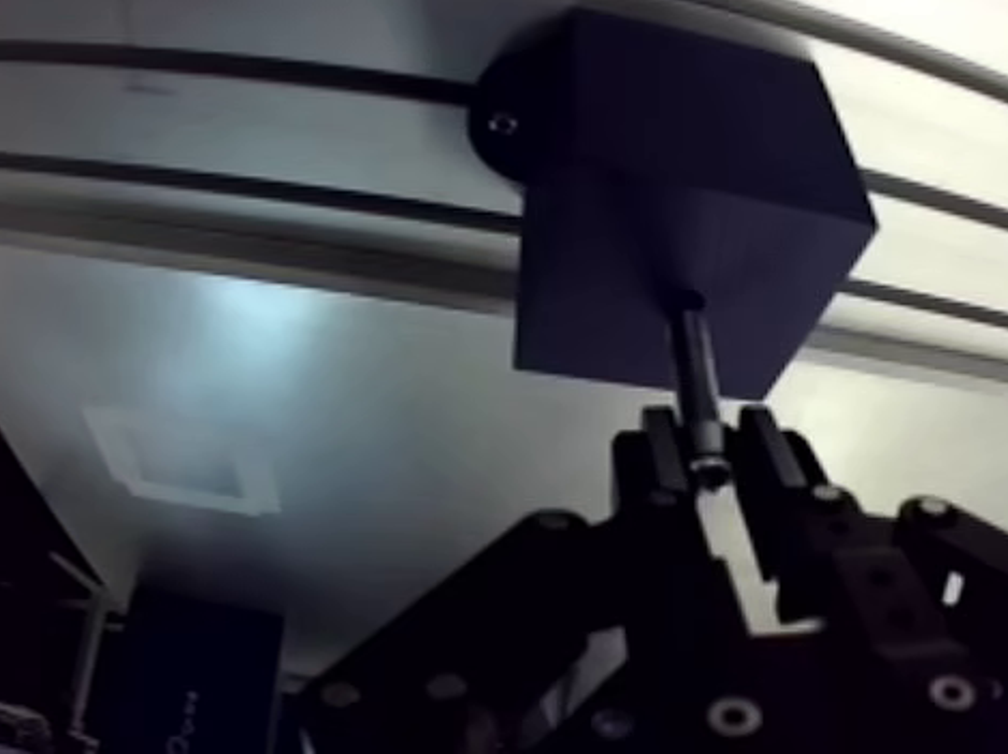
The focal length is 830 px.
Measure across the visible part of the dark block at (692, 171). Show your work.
Real size ≈ 9.7 cm
Edge pixels: (666, 386), (709, 38)
Apparent size = sqrt((709 - 666)^2 + (386 - 38)^2) = 351 px
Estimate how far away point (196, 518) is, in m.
0.44
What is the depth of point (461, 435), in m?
0.36
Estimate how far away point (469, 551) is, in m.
0.46
